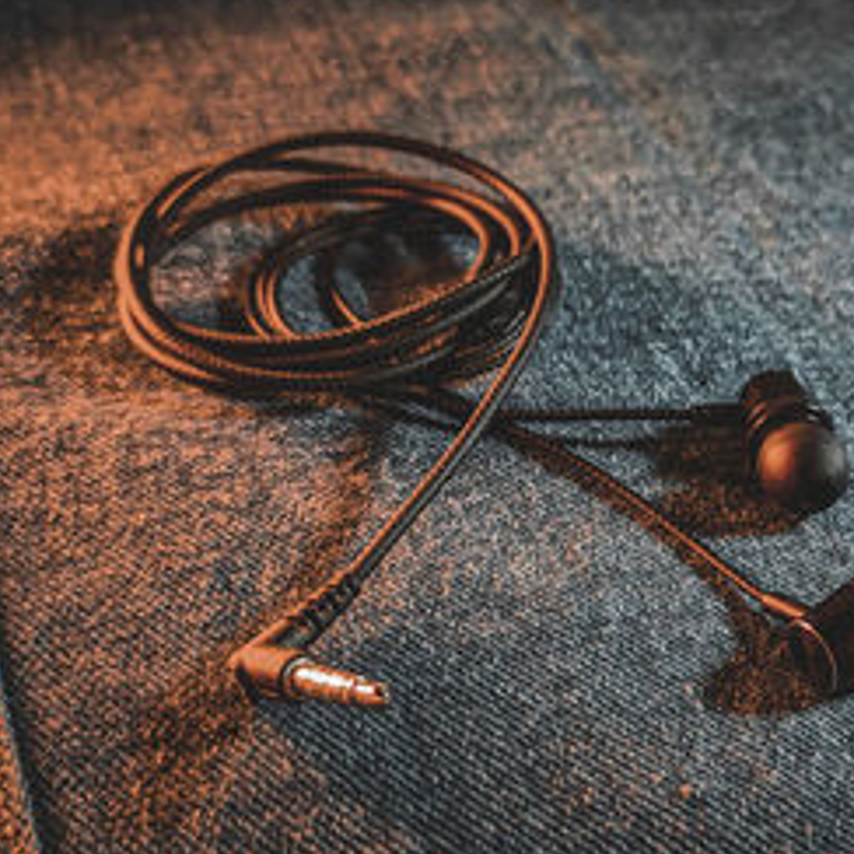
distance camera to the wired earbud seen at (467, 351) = 8.7 inches
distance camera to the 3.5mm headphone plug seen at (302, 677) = 6.5 inches
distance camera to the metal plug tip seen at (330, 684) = 6.4 inches
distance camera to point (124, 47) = 11.8 inches
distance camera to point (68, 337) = 8.9 inches
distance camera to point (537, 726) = 7.0 inches
